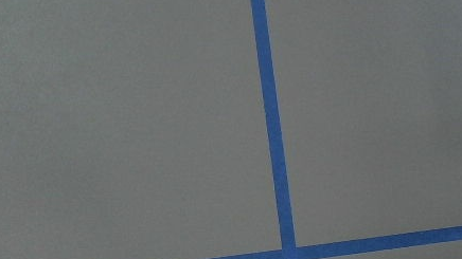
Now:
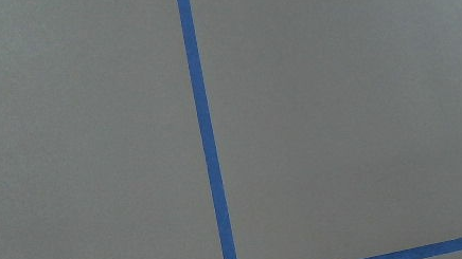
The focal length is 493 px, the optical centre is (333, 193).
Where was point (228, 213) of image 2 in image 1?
[286, 168]
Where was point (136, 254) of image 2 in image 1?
[184, 205]
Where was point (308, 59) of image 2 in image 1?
[386, 1]
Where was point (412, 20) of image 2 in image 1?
out of view
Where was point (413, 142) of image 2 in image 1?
out of view
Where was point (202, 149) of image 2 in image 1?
[262, 95]
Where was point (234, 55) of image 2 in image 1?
out of view
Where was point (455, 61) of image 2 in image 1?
out of view
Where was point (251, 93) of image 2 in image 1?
[320, 35]
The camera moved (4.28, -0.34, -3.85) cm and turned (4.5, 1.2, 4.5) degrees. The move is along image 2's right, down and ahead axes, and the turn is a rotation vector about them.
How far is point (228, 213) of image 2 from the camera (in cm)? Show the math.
Match in image 1: (286, 168)
Lens distortion: small
Without the rotation = (286, 168) rotated by (-4.5, -1.2, -4.5) degrees = (275, 211)
Shift in x = 275 − 228 = 47 px
Pixels from centre = 275 − 333 = -58 px
Depth = (focal length × move right − pixels from centre × move ahead) ÷ shift = (493 × 4.28 − (-58) × (-3.85)) ÷ 47 = (2110.04 − 223.3) ÷ 47 = 1886.74 ÷ 47 = 40.1 cm
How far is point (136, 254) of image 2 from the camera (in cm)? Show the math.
Match in image 1: (184, 205)
Lens distortion: small
Without the rotation = (184, 205) rotated by (-4.5, -1.2, -4.5) degrees = (175, 256)
Shift in x = 175 − 136 = 39 px
Pixels from centre = 175 − 333 = -158 px
Depth = (focal length × move right − pixels from centre × move ahead) ÷ shift = (493 × 4.28 − (-158) × (-3.85)) ÷ 39 = (2110.04 − 608.3) ÷ 39 = 1501.74 ÷ 39 = 38.5 cm
